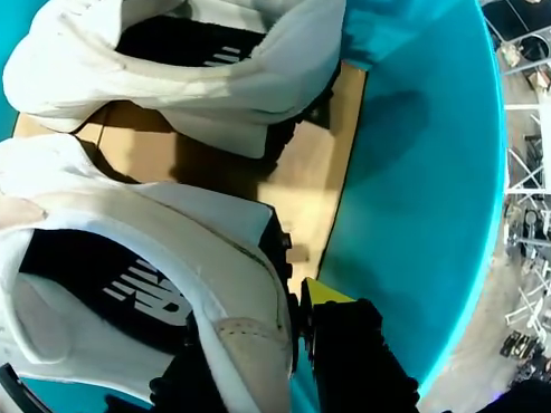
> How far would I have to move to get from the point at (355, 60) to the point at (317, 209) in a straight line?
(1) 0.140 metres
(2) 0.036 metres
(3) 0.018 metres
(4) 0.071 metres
(1) 0.140 metres
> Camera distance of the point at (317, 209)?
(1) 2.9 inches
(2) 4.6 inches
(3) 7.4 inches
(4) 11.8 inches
(3) 7.4 inches
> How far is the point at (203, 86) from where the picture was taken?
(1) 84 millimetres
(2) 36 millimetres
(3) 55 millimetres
(1) 84 millimetres
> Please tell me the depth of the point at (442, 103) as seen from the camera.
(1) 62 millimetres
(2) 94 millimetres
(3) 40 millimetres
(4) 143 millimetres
(2) 94 millimetres
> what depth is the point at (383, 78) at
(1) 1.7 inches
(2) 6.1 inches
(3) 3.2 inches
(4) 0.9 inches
(2) 6.1 inches
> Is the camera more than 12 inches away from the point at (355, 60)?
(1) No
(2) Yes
(1) No
